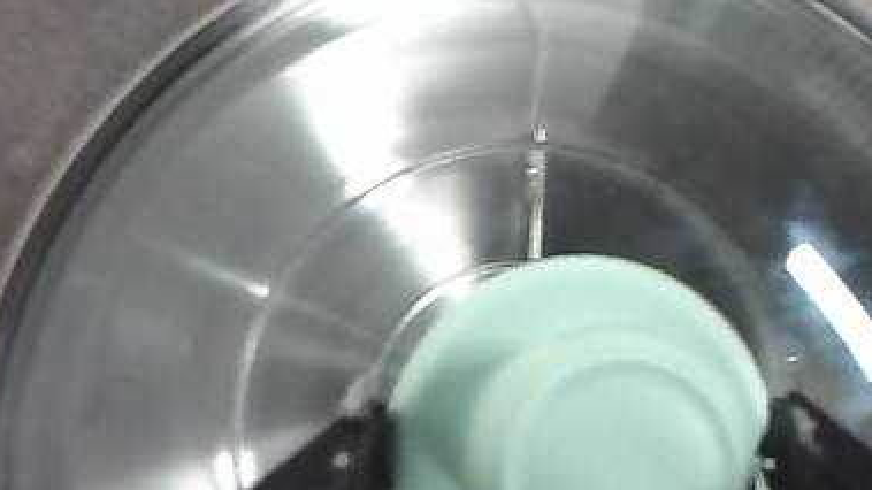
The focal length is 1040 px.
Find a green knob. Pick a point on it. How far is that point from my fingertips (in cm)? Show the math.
Where the fingertips would meet: at (591, 431), depth: about 12.3 cm
Green knob: at (590, 456), depth: about 10.6 cm
Ahead = object depth - fingertip depth = 10.6 - 12.3 = -1.7 cm
Right of the fingertips: about 0.0 cm
Down from the fingertips: about -0.1 cm
Straight-line distance = sqrt(ahead^2 + right^2 + down^2) = sqrt((-1.7)^2 + 0.0^2 + (-0.1)^2) = 1.7 cm
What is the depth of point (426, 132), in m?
0.171
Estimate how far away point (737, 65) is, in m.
0.165
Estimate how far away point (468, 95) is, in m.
0.170
